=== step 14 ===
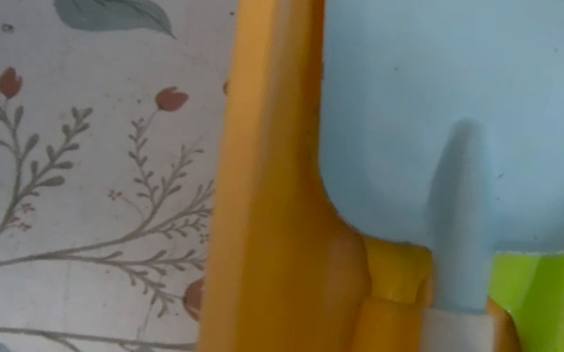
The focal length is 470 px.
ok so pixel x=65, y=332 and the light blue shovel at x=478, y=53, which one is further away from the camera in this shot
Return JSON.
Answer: {"value": "pixel x=65, y=332"}
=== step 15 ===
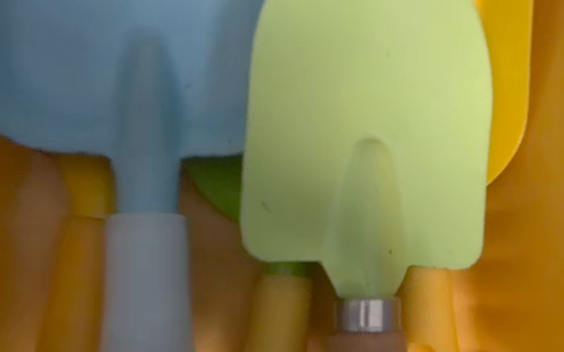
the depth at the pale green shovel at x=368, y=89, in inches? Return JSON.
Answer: {"value_in": 5.1}
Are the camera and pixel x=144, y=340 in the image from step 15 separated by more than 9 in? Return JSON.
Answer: {"value": false}
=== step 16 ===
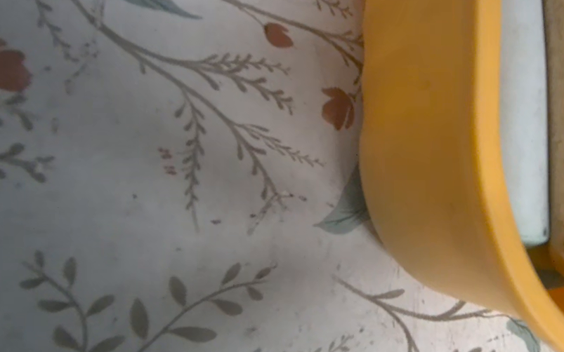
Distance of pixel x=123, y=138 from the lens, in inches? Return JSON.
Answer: {"value_in": 4.7}
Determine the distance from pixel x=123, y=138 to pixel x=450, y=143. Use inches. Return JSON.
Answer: {"value_in": 2.9}
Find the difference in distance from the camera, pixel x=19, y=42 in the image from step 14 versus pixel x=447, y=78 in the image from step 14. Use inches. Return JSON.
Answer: {"value_in": 2.0}
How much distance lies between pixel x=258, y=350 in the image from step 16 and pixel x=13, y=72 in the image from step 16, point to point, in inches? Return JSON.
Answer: {"value_in": 3.1}
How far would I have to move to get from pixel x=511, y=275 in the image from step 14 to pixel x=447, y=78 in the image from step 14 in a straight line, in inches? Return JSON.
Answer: {"value_in": 2.1}
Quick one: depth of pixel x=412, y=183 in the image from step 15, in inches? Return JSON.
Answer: {"value_in": 5.2}
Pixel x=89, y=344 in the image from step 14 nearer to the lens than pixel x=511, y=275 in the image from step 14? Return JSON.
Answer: {"value": false}
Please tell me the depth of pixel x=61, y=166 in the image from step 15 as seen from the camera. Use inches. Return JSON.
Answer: {"value_in": 5.6}
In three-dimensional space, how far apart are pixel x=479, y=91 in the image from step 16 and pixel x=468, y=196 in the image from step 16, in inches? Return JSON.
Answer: {"value_in": 0.7}
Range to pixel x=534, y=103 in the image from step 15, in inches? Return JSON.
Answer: {"value_in": 5.1}
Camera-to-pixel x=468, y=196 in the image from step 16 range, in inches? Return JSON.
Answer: {"value_in": 3.3}
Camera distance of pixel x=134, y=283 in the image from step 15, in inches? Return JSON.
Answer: {"value_in": 4.6}
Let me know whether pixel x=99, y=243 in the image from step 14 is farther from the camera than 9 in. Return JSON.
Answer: {"value": false}
